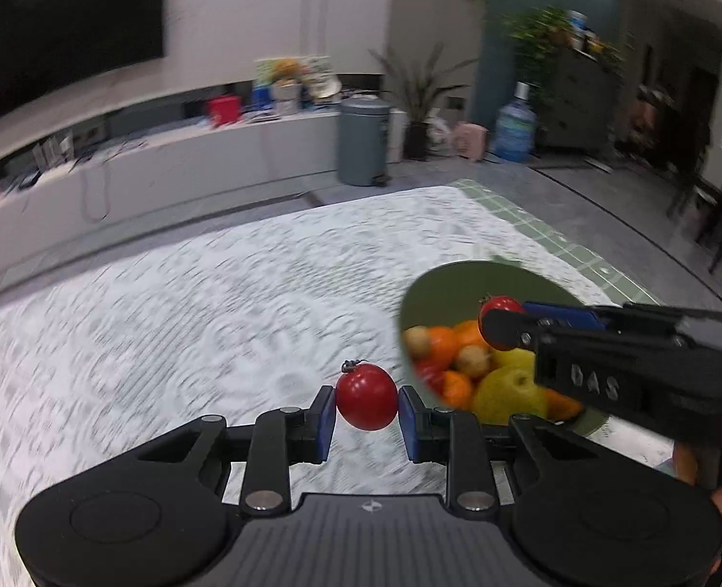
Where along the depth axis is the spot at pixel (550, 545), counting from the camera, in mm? 42 mm from the camera.
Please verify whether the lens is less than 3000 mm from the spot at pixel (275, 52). Yes.
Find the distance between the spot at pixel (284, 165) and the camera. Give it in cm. I'd say 168 cm.
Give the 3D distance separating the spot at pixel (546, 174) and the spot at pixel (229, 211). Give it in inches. The distance is about 80 in.
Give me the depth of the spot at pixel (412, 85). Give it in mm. Somewhere near 1866 mm.
